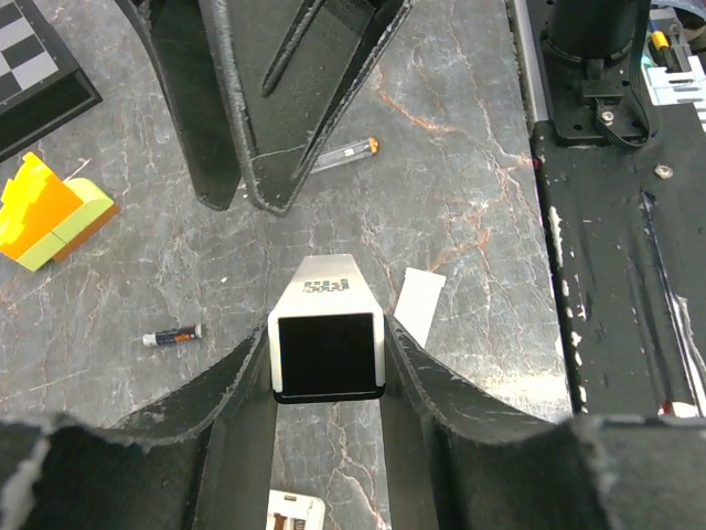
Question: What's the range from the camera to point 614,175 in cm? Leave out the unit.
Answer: 33.9

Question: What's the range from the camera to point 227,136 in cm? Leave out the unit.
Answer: 20.6

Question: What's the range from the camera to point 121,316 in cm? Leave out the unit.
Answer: 33.7

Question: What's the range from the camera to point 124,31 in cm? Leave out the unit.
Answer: 48.7

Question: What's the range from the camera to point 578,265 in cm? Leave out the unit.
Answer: 31.5

